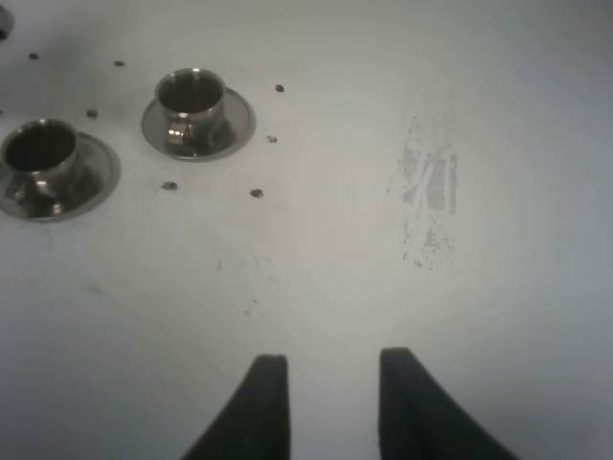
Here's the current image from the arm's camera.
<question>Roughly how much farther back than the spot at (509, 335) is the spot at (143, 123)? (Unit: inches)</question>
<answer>4.5</answer>
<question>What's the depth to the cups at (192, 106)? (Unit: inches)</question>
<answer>18.8</answer>
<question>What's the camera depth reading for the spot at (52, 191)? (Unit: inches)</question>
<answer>17.0</answer>
